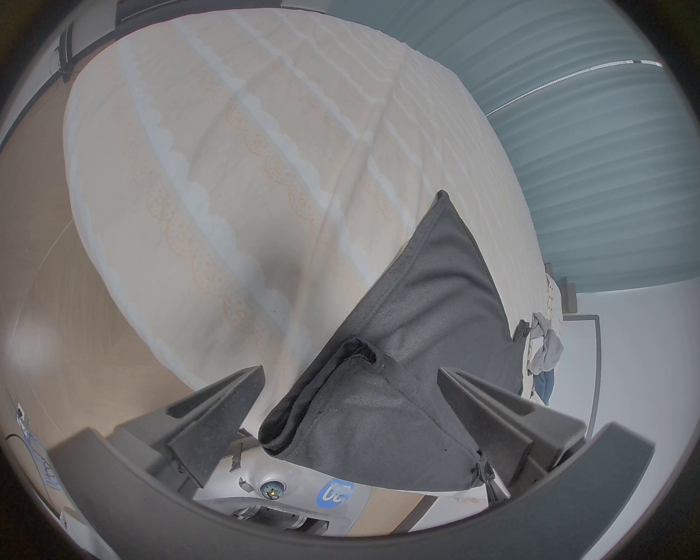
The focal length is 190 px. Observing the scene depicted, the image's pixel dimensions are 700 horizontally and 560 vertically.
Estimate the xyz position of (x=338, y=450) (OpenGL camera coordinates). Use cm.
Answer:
(-0.8, -12.9, -11.5)

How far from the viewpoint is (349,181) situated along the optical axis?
149 mm

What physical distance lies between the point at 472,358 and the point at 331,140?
1.028ft

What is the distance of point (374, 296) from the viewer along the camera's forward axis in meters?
0.150

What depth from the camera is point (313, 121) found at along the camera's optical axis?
137mm

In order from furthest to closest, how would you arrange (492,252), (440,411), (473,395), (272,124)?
(492,252)
(440,411)
(272,124)
(473,395)

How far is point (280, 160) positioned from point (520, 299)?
632 millimetres

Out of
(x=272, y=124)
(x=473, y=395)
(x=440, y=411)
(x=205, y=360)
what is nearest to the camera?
(x=473, y=395)

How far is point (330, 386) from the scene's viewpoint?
0.384 feet

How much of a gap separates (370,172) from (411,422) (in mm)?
243

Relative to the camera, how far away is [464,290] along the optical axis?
0.222m

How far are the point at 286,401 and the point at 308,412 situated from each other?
1.6cm

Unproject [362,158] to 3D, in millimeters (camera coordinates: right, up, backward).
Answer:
(13, 113, -158)

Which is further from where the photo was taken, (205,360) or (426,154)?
(426,154)

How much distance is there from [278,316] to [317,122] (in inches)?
6.59

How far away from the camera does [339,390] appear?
12.0cm

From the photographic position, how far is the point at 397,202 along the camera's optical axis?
180 millimetres

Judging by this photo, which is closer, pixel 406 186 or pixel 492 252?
pixel 406 186

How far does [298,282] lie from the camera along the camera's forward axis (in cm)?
12.1

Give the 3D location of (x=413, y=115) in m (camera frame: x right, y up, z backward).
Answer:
(0.103, 0.259, -0.230)

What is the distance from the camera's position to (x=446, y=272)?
201mm

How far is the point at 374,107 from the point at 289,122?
127 millimetres

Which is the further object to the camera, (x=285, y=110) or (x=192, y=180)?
(x=285, y=110)
